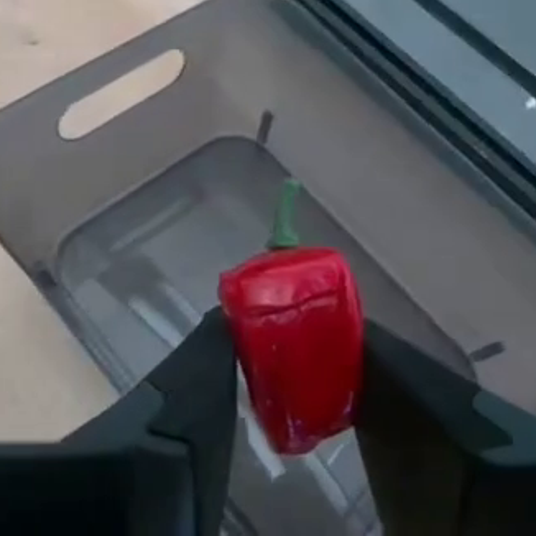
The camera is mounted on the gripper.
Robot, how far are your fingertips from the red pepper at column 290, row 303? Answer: About 2.1 cm from the red pepper at column 290, row 303.
